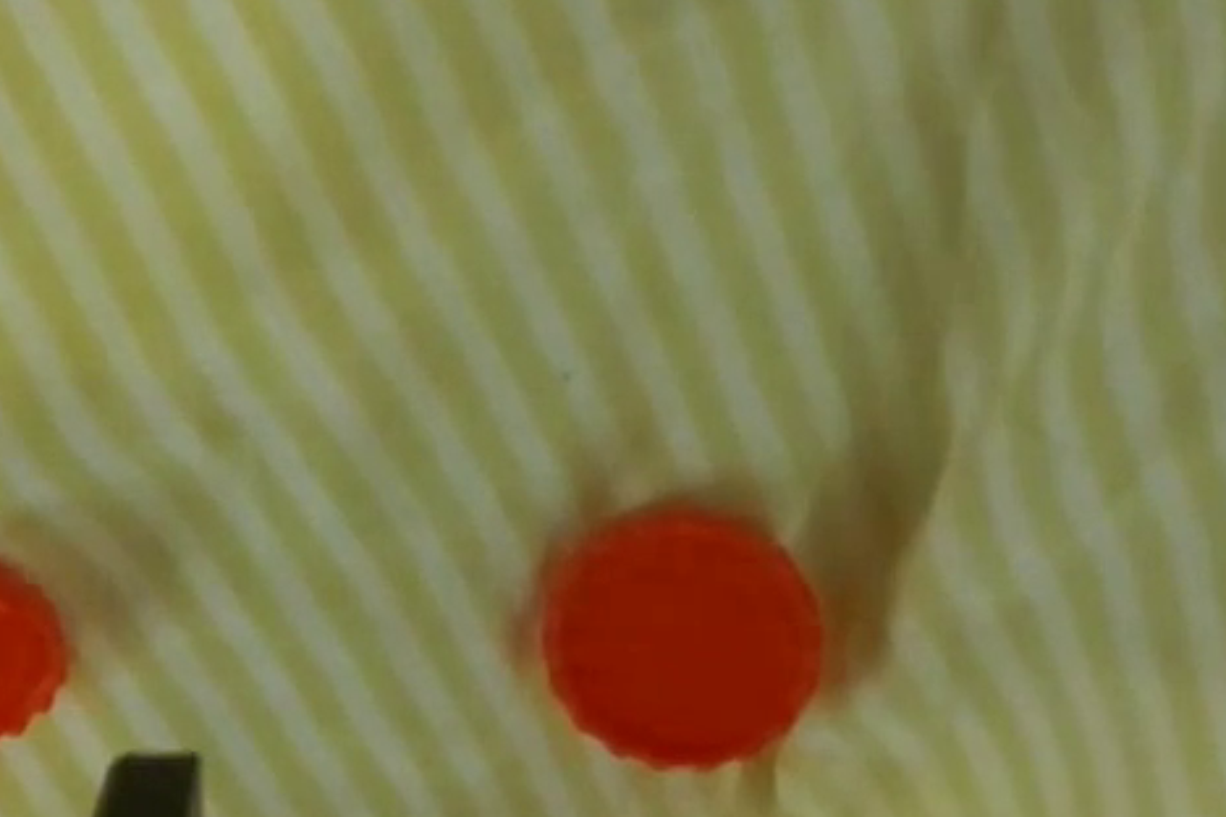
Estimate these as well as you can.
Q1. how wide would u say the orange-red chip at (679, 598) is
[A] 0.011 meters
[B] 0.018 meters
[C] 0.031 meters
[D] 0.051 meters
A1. [C]

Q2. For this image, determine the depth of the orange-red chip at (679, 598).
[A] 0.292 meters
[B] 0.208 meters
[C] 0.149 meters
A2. [B]

